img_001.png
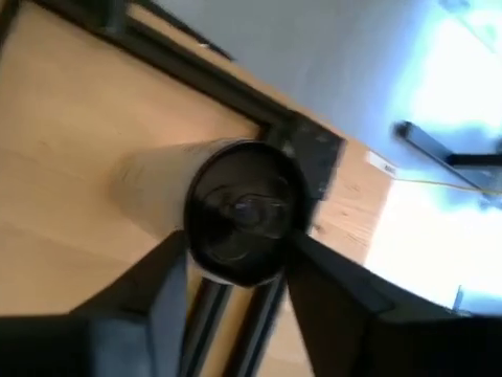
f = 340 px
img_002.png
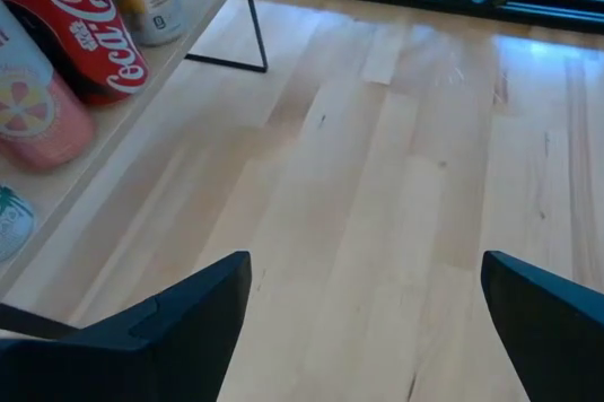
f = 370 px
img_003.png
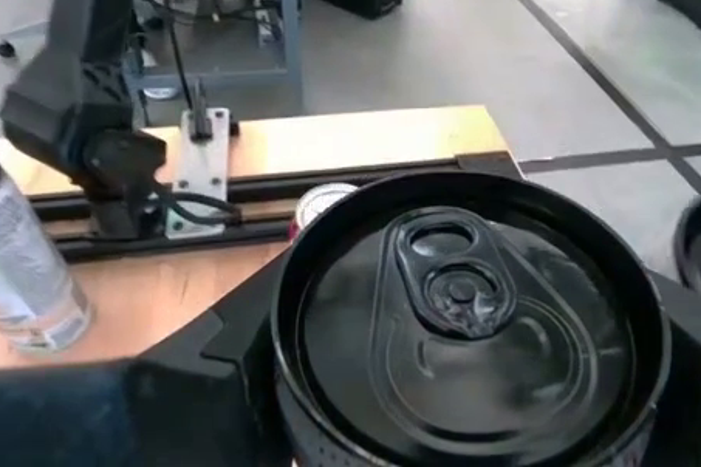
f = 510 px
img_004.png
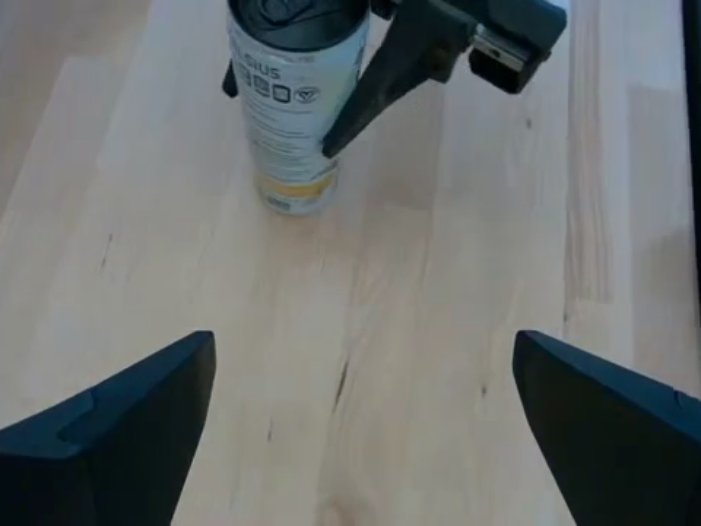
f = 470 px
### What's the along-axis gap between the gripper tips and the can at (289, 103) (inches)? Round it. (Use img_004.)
5 inches.

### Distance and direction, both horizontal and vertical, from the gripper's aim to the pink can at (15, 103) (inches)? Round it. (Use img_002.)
Left: 8 inches; up: 1 inch.

